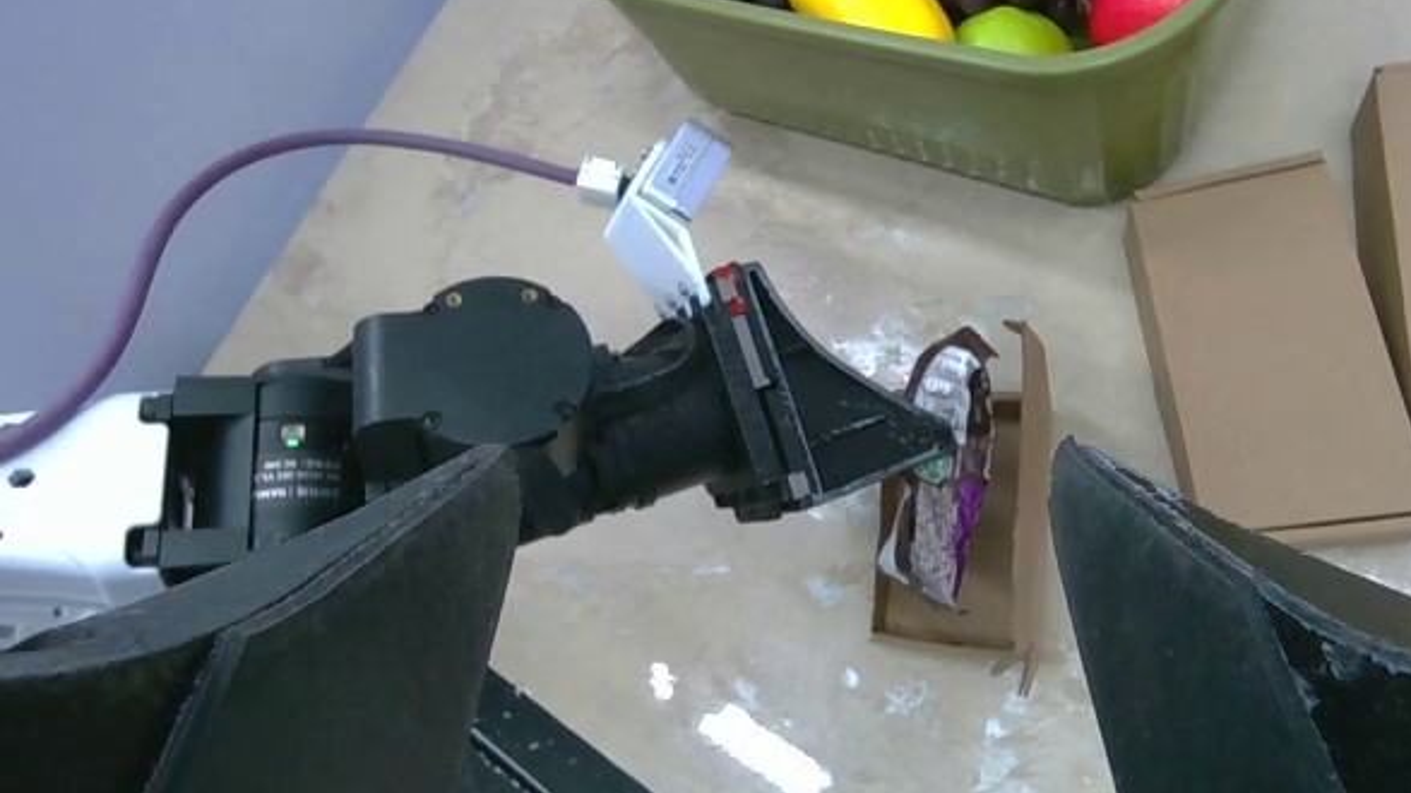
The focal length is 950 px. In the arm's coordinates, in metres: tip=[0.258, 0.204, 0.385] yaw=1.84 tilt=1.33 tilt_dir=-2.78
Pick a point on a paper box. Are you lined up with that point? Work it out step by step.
Paper box: pixel (905, 621)
Where the gripper would land if it went straight down: (1045, 681)
Gap right in the image ≈ -0.068 m
Gap up in the image ≈ 0.032 m
Image right, in the arm's axes = (cos(yaw), sin(yaw)) = (cos(1.84), sin(1.84)) = (-0.266, 0.964)
Image up, in the arm's axes = (-sin(yaw), cos(yaw)) = (-0.964, -0.266)
Move = gap right × image right + gap up × image up = -0.068 × (-0.266, 0.964) + 0.032 × (-0.964, -0.266) = (-0.013, -0.074) m
New position = tip + move = (0.258, 0.204) + (-0.013, -0.074) = (0.245, 0.130) m
Distance to move = √((-0.013)² + (-0.074)²) = 0.075 m
Lined up (within 0.02 m)? 0.075 ≥ 0.02, so no
